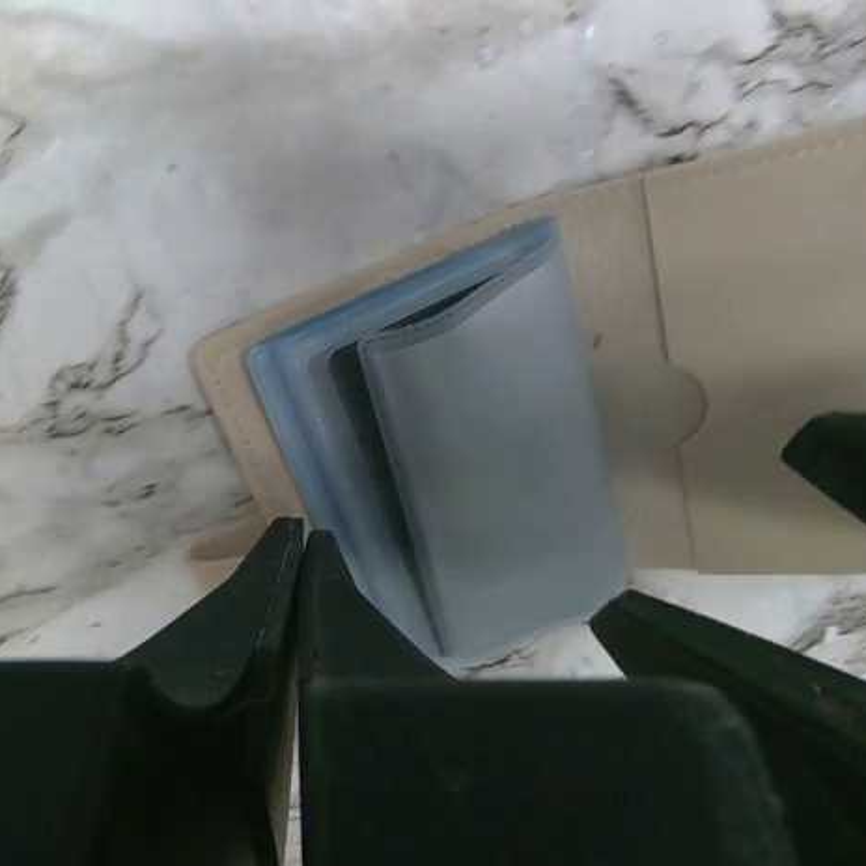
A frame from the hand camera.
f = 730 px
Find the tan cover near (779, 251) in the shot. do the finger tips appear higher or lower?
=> lower
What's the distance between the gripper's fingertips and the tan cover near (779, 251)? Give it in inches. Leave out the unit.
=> 5
